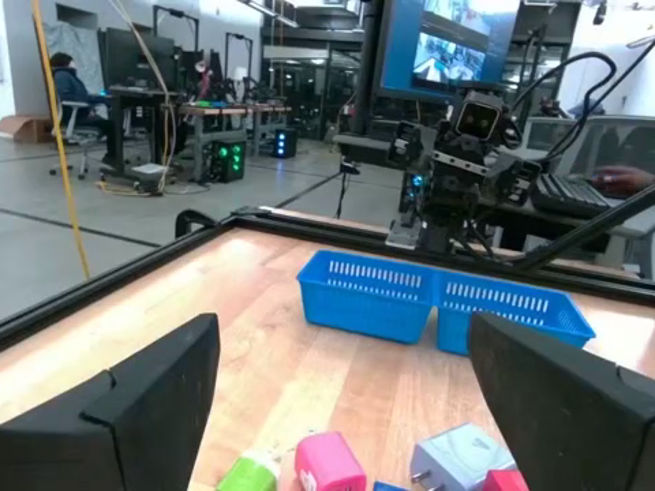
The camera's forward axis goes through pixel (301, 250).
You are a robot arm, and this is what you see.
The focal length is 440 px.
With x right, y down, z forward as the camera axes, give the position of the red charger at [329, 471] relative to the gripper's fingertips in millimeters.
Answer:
(7, 115, 158)
